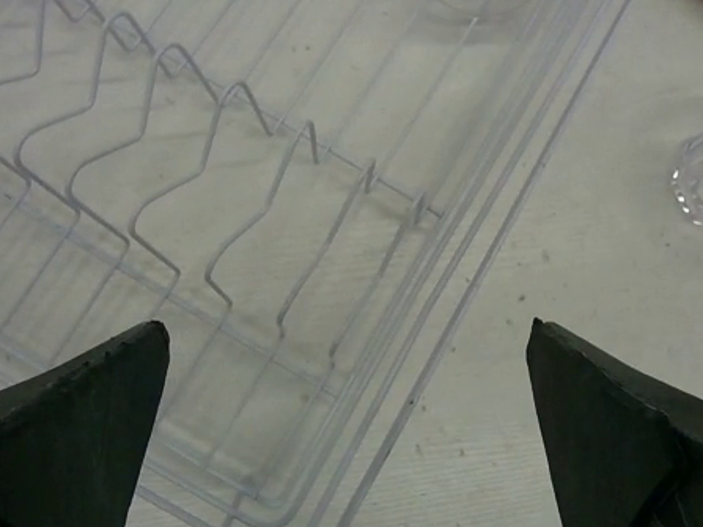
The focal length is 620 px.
how far away is pixel [187, 403] from the camera in this shot Answer: about 32.4 cm
Would you say pixel [238, 463] is behind pixel [577, 57], depth-wise, from the camera's view? Answer: no
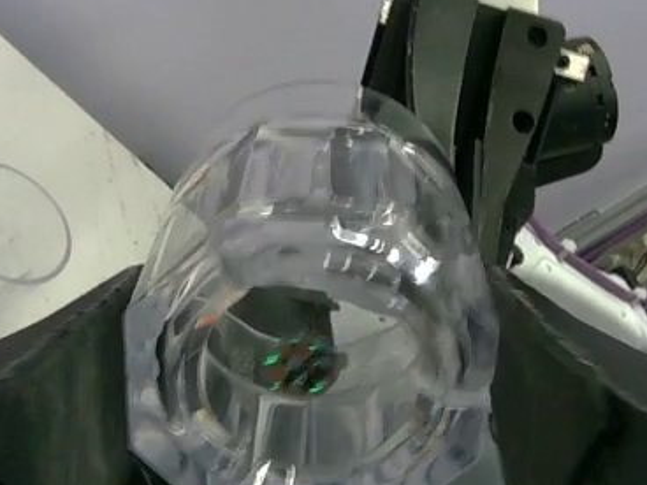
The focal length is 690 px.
how far away is pixel [482, 385] from the camera in this shot Answer: about 12.7 cm
Would you say pixel [290, 180] is behind pixel [129, 181], depth-wise, from the camera's view? Answer: no
